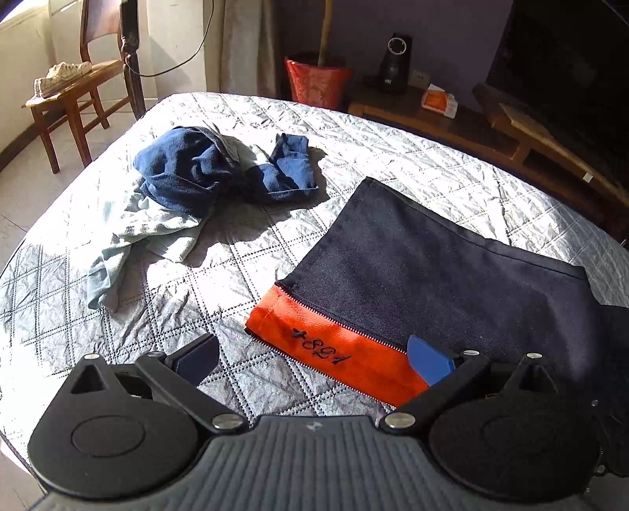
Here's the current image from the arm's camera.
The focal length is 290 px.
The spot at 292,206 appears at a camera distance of 33.4 cm.
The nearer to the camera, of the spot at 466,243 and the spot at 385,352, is the spot at 385,352.
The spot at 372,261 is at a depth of 28.5 cm.
